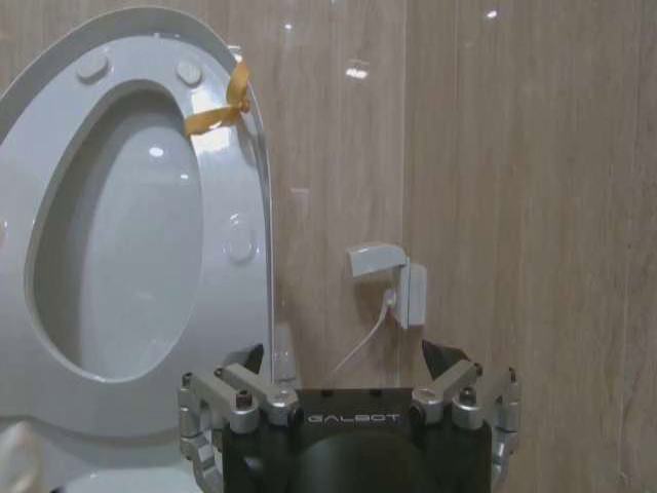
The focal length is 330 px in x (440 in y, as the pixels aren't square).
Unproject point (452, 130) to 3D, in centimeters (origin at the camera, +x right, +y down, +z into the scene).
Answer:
(21.5, -15.9, 59.6)

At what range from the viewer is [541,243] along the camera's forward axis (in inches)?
14.68

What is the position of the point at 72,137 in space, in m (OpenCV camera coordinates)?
(-0.346, -0.110, 0.433)

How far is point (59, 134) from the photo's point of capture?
0.432 meters

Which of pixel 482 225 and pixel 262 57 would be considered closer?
pixel 482 225

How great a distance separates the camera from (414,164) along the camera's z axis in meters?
0.776

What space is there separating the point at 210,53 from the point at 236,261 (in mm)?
259

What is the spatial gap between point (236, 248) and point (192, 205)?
0.122 metres

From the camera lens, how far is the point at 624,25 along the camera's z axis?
0.286m

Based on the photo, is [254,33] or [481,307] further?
[254,33]

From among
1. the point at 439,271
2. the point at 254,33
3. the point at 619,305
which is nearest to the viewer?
the point at 619,305

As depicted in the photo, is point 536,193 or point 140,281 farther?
point 140,281

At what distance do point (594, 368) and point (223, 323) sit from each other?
1.255 ft

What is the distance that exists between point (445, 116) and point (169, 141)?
19.01 inches

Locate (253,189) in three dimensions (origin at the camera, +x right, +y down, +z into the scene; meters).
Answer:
(-0.104, -0.058, 0.432)

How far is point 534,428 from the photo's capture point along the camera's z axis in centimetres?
37.3

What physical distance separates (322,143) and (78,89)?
0.457m

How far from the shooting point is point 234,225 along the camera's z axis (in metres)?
0.415

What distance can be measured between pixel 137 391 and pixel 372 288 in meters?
0.493

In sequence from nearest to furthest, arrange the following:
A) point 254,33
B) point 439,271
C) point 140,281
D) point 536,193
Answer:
point 536,193, point 140,281, point 439,271, point 254,33

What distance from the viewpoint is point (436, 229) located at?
649mm

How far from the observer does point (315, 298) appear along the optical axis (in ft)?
2.458

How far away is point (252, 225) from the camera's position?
41.8 cm
